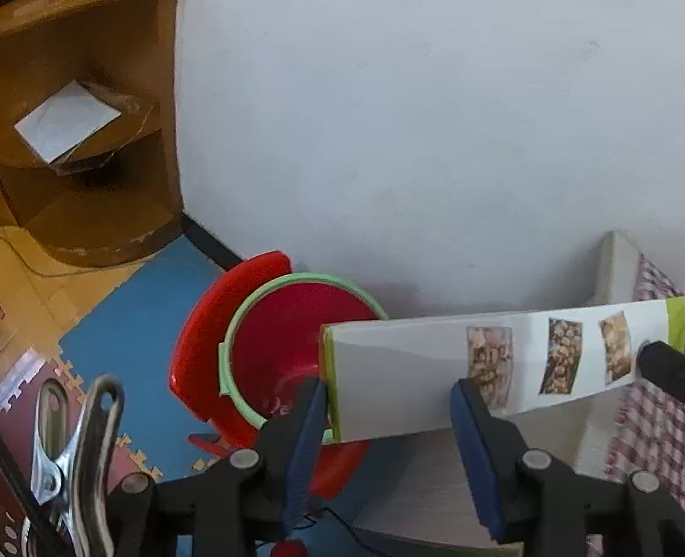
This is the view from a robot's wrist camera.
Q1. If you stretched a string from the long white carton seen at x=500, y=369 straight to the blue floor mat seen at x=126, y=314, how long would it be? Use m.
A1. 1.080

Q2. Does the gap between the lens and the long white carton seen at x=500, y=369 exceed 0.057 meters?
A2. yes

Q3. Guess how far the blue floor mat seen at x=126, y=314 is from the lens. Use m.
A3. 0.958

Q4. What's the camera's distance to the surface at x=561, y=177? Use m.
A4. 0.390

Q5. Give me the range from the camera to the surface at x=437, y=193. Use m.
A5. 0.520

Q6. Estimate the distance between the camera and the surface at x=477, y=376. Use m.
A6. 0.124

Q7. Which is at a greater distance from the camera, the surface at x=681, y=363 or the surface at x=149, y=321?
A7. surface at x=149, y=321

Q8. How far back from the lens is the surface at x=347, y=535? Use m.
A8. 0.770

